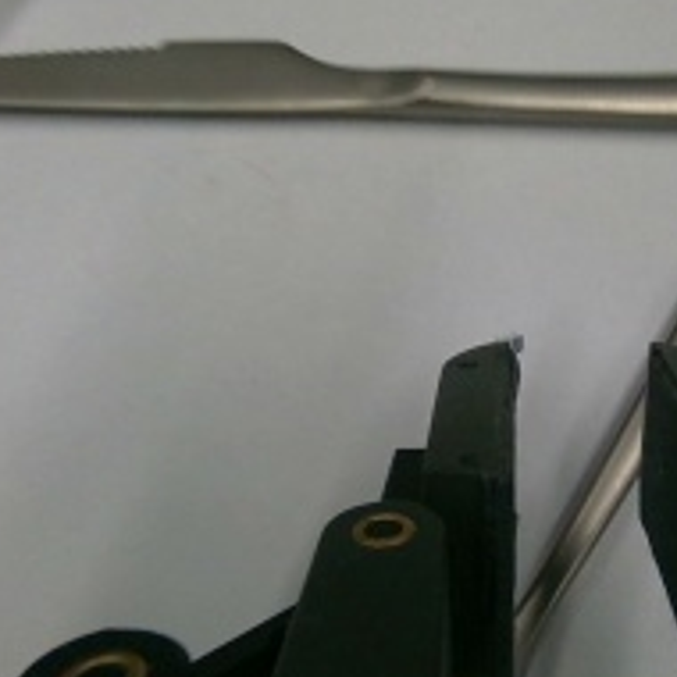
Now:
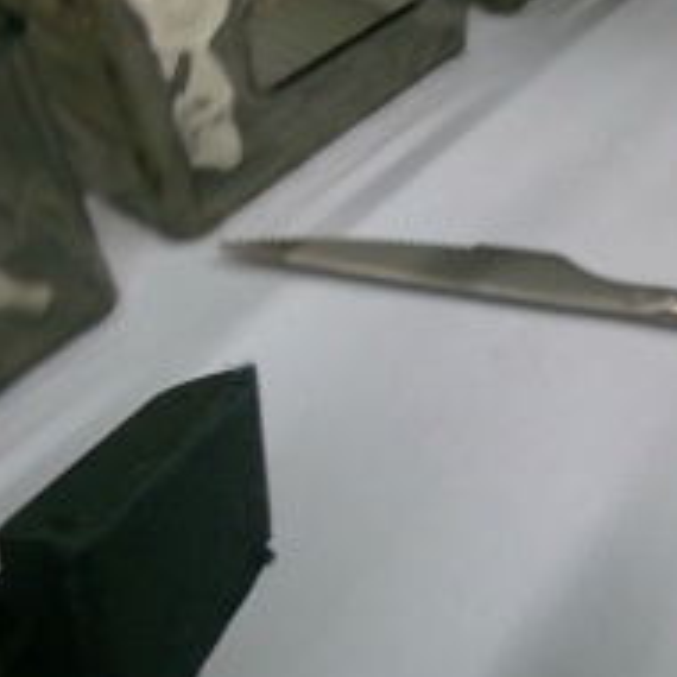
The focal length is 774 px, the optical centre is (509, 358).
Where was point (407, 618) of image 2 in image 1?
[162, 551]
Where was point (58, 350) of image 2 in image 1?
out of view
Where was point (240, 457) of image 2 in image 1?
on the gripper
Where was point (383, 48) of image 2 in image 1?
out of view
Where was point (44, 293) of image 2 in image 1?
out of view
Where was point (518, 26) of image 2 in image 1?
out of view
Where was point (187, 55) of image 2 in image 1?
out of view
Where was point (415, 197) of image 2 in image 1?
out of view
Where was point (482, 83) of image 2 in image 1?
out of view
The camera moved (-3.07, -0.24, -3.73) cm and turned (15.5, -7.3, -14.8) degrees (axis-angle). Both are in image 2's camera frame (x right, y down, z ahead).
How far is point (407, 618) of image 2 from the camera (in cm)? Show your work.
In image 1: (162, 551)
Lens distortion: small
With the camera's turn undone = (162, 551) rotated by (-15.5, 7.3, 14.8) degrees = (182, 684)
Disparity in x = 182 - 407 = -225 px
Pixels from centre = 182 - 509 = -327 px
Depth = (focal length * move right - pixels from centre * move ahead) / disparity = (774 * (-3.07) - (-327) * (-3.73)) / (-225) = (-2376.18 - 1219.71) / (-225) = -3595.89 / (-225) = 16.0 cm
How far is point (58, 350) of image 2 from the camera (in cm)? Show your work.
In image 1: out of view, so can't triangulate
Depth by eye ≈ 19.3 cm
